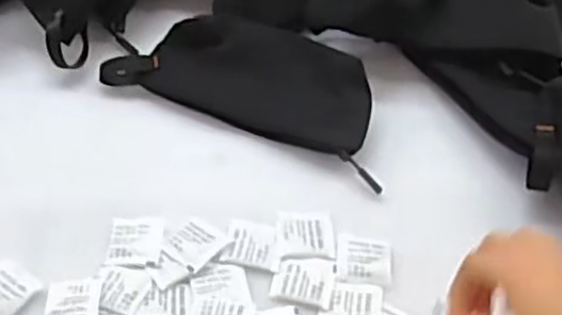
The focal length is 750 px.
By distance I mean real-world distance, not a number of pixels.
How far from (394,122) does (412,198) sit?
73mm

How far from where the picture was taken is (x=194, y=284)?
0.517 meters

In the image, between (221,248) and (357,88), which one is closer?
(221,248)

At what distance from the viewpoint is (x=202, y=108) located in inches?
24.53

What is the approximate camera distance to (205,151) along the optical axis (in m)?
0.596

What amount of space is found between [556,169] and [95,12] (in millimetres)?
416

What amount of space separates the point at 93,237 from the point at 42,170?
8.1cm

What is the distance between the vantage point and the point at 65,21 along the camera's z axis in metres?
0.642

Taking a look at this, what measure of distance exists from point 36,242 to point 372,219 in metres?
0.248

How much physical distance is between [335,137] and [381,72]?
0.097m

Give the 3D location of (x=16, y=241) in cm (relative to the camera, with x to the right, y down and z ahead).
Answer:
(-19.2, 6.1, 54.1)

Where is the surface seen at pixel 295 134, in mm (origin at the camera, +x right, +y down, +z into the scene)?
(12, -18, 604)

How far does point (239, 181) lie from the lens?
0.578 m

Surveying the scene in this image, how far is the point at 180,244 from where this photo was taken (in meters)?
0.538

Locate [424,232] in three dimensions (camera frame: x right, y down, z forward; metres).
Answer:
(0.107, 0.056, 0.560)

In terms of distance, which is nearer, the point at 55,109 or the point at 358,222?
the point at 358,222

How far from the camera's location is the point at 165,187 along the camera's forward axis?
57.4cm

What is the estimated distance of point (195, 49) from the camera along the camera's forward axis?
64.3 centimetres

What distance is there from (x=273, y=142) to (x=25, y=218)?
0.200m

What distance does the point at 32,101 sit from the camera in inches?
24.67
